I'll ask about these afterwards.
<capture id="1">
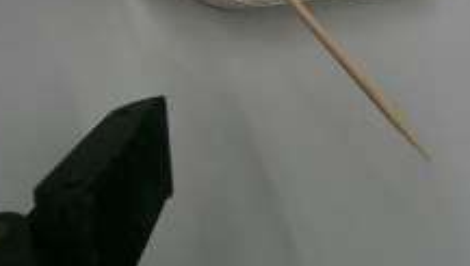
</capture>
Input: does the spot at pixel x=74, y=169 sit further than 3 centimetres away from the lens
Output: Yes.
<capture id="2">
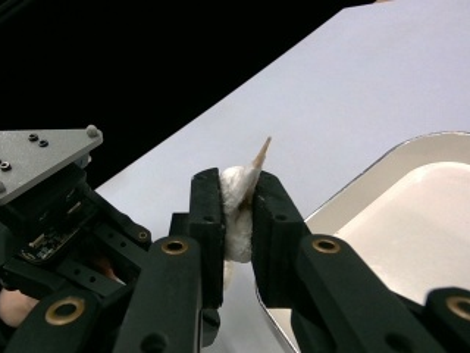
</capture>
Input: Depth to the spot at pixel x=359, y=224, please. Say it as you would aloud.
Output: Twenty centimetres.
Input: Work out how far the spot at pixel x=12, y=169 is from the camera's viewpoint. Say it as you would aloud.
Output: Thirteen centimetres.
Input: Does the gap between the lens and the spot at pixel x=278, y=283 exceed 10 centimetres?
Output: No.
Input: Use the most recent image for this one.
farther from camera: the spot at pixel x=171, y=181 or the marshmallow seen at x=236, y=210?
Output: The spot at pixel x=171, y=181.
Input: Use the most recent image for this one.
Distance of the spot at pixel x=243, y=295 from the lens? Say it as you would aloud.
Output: Twenty centimetres.
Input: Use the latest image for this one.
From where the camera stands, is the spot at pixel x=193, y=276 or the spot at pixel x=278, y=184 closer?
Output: The spot at pixel x=193, y=276.
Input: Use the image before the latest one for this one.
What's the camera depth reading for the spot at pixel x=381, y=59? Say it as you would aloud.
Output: Nineteen centimetres.
